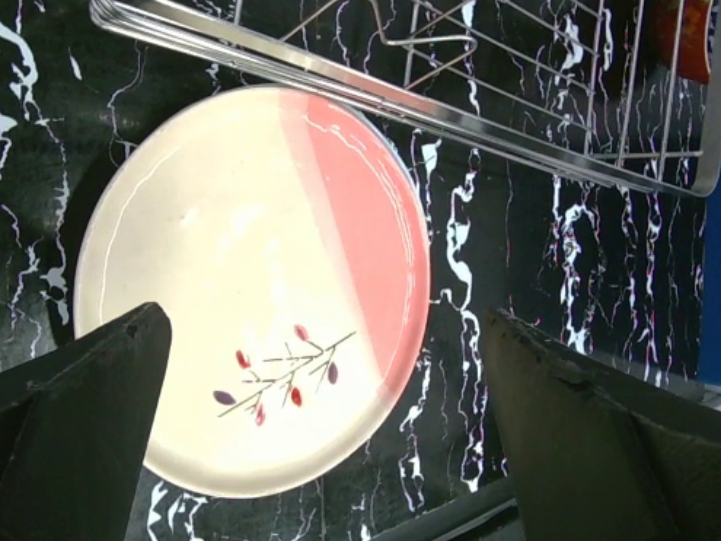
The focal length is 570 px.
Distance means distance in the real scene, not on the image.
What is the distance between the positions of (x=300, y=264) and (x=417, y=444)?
172mm

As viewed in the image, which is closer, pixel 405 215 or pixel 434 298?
pixel 405 215

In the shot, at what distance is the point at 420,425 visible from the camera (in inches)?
15.85

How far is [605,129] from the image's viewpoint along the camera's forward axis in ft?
1.664

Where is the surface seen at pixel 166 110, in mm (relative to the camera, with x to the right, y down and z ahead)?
(-96, -79, 272)

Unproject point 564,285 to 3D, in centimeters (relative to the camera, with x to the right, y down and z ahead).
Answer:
(17.3, 1.2, 49.2)

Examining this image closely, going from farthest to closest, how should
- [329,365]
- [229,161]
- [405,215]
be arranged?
[405,215] → [329,365] → [229,161]

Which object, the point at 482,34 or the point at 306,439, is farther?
the point at 482,34

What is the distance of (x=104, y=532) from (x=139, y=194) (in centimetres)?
16.9

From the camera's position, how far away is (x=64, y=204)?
0.818ft

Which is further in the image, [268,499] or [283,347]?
[268,499]

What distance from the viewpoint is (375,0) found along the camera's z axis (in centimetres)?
34.0

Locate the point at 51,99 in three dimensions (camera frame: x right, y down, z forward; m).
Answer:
(-0.137, -0.075, 0.241)

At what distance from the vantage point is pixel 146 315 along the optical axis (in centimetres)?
13.0

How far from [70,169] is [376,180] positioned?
0.164 meters

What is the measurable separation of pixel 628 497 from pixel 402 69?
0.323 metres

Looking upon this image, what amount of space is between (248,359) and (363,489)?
143 millimetres

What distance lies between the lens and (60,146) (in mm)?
245

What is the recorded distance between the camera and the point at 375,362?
0.345m

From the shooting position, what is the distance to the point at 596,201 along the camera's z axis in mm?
509

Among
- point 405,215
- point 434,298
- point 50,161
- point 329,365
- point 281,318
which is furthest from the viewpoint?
point 434,298

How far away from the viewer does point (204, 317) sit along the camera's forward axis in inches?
10.83

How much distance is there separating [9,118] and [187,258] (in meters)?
0.097
